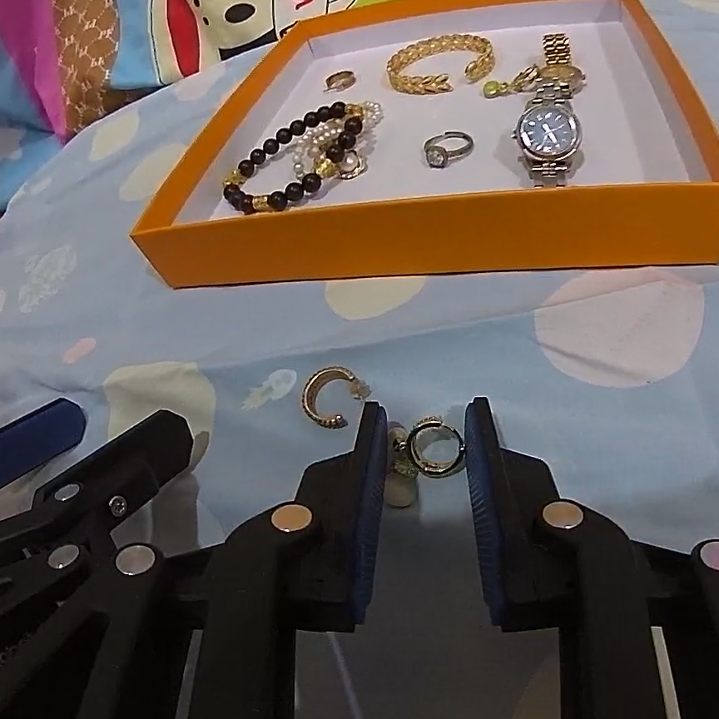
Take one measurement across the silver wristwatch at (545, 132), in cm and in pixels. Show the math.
Actual size ≈ 2.5 cm
Edges: (513, 132), (581, 132)
Apparent size = 581 - 513 = 68 px
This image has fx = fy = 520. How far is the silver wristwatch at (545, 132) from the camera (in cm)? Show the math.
Distance from the camera = focal length * actual size / apparent size = 520 * 2.5 / 68 = 19.1 cm
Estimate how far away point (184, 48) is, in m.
0.405
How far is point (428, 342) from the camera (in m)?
0.149
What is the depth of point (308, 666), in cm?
9.6
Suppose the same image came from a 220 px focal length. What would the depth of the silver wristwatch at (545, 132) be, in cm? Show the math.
Distance from the camera = focal length * actual size / apparent size = 220 * 2.5 / 68 = 8.1 cm
